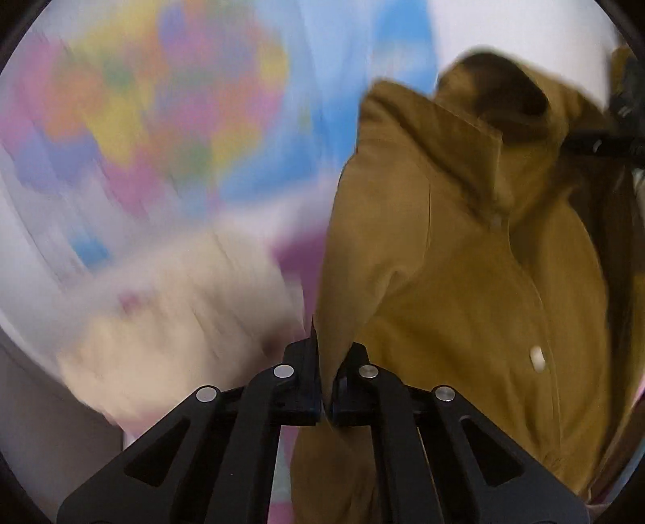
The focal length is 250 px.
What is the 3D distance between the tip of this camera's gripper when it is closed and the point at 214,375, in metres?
0.216

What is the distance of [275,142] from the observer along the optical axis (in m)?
0.321

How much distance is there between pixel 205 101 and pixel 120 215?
0.234 metres

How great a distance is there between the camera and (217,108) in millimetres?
266

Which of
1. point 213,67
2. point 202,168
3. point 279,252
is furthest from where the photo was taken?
point 279,252

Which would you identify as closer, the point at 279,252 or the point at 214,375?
the point at 214,375

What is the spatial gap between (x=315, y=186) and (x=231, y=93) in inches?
7.63

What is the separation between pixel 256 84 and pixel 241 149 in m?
0.097

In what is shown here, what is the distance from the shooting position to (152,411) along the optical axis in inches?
9.08

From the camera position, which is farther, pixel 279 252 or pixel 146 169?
pixel 279 252

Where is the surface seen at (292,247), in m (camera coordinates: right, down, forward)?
(-0.058, -0.025, 0.438)

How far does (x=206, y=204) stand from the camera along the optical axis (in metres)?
0.348

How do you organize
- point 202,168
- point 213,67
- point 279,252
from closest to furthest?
1. point 213,67
2. point 202,168
3. point 279,252

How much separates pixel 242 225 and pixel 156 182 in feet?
0.533

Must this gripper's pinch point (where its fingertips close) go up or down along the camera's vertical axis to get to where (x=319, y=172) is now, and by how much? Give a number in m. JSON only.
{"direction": "up", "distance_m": 0.172}

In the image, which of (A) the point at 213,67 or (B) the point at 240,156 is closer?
(A) the point at 213,67

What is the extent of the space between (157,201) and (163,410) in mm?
308

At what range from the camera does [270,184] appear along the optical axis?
0.359 m

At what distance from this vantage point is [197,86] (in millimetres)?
238

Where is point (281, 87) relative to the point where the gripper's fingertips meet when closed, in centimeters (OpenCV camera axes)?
(-5.9, -26.9, 14.2)

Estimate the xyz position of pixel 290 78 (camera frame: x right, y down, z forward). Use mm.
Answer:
(-48, -245, 267)

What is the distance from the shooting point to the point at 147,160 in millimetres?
275

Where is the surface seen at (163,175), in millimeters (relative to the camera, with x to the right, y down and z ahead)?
(-242, -129, 297)

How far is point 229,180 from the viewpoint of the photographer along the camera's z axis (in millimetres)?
337

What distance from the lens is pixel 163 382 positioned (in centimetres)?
24.7

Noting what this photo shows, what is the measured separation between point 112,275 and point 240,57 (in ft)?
1.488
